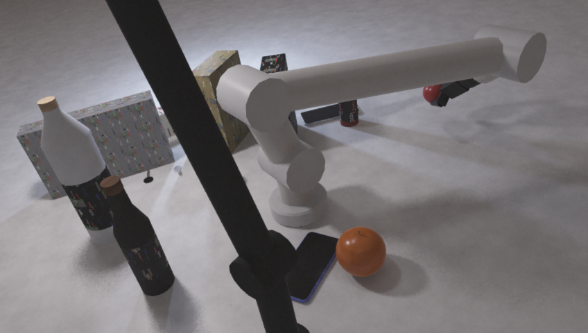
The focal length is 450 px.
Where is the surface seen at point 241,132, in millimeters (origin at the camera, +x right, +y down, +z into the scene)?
(-139, -91, 1185)

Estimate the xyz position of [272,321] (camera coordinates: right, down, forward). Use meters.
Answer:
(-0.028, 0.198, 0.570)

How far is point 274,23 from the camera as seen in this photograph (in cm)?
203.4

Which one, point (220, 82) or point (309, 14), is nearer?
point (220, 82)

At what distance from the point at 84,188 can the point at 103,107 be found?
0.923 ft

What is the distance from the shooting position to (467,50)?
785mm

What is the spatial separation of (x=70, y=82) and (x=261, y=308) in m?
1.581

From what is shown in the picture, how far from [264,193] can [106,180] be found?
0.373 meters

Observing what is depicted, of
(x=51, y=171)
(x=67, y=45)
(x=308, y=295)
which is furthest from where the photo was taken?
(x=67, y=45)

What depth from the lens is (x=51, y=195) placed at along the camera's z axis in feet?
3.570

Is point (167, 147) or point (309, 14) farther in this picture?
point (309, 14)

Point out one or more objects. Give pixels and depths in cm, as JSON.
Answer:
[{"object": "phone", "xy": [310, 265], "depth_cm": 78.0}, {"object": "bottle", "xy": [137, 240], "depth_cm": 71.8}]

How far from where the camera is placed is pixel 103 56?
2.016 meters

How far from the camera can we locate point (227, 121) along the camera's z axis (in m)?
1.110

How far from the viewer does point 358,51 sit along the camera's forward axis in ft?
5.216

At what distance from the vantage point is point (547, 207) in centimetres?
81.8

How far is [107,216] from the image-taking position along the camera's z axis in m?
0.894

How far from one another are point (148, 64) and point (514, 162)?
797 mm
